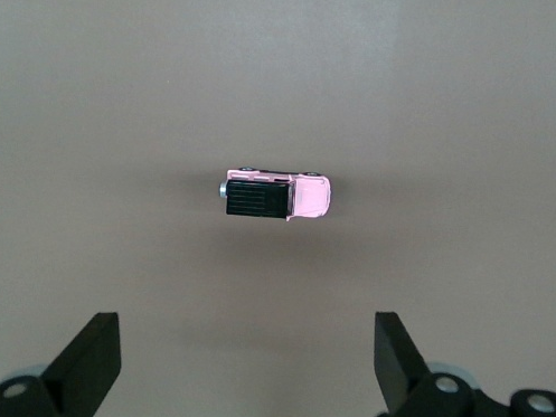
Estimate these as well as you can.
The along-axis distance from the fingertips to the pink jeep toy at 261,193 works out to 33.0 cm.
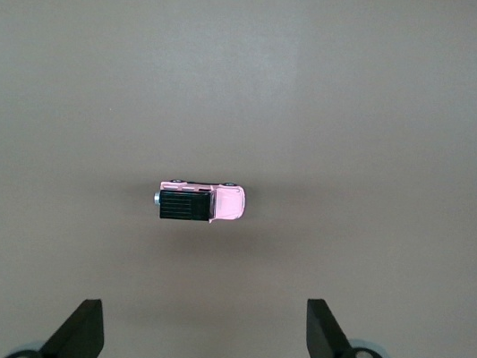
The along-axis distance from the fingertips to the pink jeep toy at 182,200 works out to 32.2 cm.
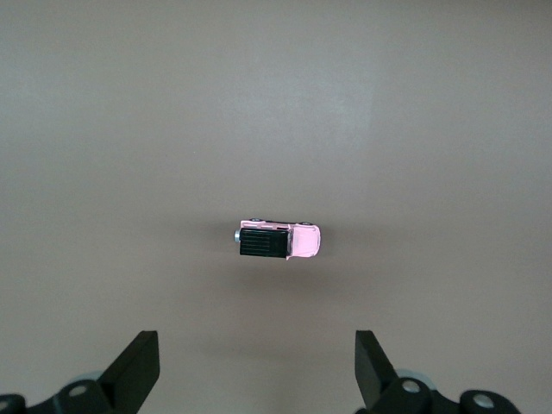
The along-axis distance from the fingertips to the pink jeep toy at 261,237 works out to 33.0 cm.
